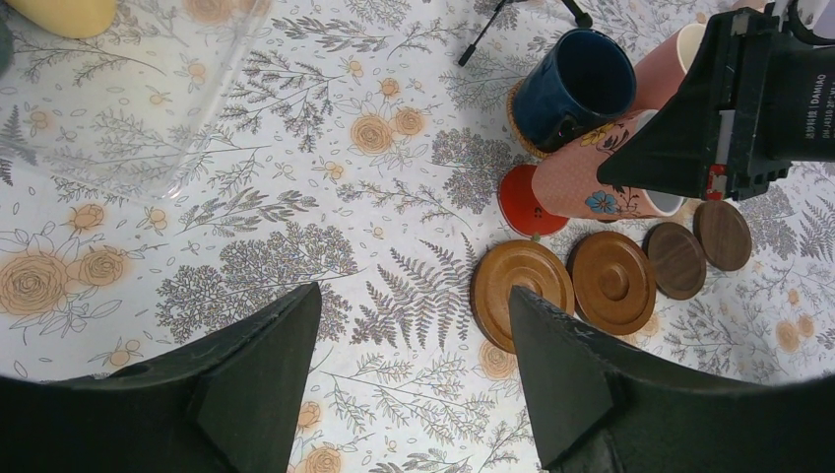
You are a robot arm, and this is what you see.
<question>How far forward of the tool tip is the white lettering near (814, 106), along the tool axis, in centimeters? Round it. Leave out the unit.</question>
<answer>10</answer>
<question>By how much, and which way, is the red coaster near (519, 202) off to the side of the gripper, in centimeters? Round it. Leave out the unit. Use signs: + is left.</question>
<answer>-10</answer>
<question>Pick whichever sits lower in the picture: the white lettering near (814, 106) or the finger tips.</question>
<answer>the finger tips</answer>
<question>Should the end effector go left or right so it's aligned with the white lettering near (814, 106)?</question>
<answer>right</answer>
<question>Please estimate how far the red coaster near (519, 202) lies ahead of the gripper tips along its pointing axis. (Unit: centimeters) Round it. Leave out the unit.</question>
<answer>23</answer>
